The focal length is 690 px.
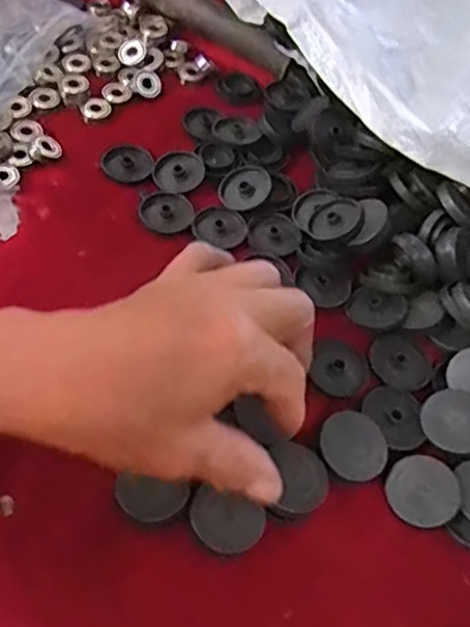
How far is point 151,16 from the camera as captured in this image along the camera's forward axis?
0.512 m

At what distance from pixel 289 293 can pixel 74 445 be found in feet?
0.373

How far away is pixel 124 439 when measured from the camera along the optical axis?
0.844 ft

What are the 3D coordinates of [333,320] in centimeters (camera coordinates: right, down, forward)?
(5.5, 0.3, 39.7)

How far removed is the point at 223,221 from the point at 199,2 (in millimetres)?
197

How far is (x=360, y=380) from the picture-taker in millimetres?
383

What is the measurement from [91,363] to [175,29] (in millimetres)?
376

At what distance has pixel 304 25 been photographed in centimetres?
45.8

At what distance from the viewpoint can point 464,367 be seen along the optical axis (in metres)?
0.388

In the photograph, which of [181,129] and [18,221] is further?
[181,129]

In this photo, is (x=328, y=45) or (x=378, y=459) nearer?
(x=378, y=459)

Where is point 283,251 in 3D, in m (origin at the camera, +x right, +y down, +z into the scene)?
(0.029, -0.038, 0.425)

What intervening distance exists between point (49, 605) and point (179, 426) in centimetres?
10.9

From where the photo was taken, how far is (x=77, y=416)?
248mm

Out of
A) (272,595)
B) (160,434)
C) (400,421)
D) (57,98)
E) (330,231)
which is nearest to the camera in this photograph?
(160,434)

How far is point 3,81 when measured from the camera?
1.379 feet

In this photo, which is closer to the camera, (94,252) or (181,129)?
(94,252)

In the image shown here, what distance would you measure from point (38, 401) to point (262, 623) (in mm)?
148

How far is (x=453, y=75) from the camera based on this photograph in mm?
402

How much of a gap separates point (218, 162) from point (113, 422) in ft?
0.803

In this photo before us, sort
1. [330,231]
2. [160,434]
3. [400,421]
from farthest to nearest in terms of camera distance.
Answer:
[330,231]
[400,421]
[160,434]

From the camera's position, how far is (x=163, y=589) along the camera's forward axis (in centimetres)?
31.6

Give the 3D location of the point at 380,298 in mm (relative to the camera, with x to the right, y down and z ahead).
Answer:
(82, -9, 402)
